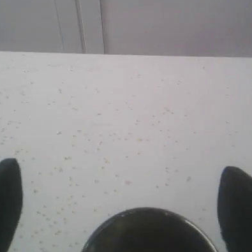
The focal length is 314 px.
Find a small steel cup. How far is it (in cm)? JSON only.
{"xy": [148, 239], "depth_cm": 17.5}
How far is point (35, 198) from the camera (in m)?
0.26
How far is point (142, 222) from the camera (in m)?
0.17
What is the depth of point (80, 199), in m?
0.26
